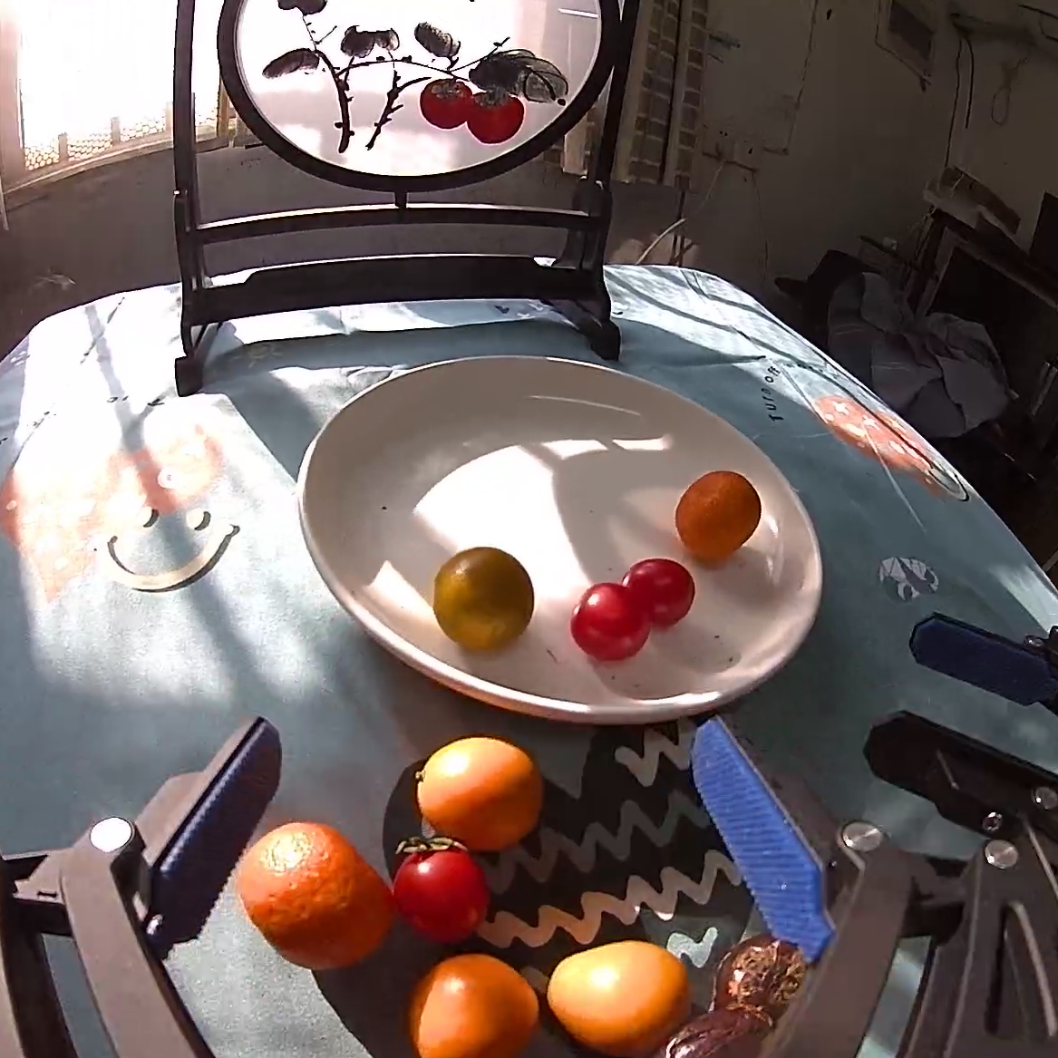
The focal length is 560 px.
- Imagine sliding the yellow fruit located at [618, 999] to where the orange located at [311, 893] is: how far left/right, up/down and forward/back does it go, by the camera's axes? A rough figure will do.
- left 8 centimetres, up 3 centimetres, forward 1 centimetre
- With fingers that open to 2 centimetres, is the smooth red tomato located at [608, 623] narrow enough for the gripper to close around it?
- no
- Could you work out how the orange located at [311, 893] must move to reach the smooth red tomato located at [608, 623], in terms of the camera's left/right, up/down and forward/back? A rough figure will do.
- right 9 centimetres, up 6 centimetres, forward 9 centimetres
